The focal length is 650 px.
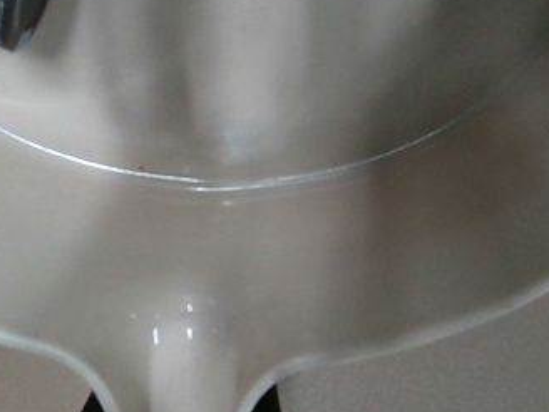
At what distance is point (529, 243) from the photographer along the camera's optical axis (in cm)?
13.3

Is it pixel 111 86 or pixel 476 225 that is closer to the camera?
pixel 476 225

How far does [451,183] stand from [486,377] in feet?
0.269

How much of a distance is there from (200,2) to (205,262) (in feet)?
0.211

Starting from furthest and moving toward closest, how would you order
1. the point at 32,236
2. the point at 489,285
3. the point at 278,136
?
1. the point at 278,136
2. the point at 32,236
3. the point at 489,285

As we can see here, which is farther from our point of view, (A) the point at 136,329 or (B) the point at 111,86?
(B) the point at 111,86

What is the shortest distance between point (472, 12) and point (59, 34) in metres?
0.103

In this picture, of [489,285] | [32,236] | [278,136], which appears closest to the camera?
[489,285]

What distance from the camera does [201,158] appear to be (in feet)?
0.572

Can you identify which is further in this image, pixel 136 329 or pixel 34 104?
pixel 34 104

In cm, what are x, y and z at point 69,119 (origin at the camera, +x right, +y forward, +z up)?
(-5.5, 16.9, 2.3)

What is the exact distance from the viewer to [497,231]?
14.1 centimetres

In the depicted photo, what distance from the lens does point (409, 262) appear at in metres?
0.147

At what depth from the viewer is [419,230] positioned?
0.504 ft

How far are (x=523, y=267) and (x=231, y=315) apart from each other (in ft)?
0.205

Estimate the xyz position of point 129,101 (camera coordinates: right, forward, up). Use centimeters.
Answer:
(-3.8, 16.9, 2.8)

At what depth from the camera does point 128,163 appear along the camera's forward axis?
0.573ft

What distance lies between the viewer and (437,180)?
16.4 cm

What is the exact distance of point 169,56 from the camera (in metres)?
0.164

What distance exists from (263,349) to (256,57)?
7.3 cm

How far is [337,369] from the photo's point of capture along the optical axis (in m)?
0.211

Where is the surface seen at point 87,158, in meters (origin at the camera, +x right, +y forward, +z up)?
(-0.051, 0.173, 0.013)

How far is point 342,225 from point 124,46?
0.071 meters
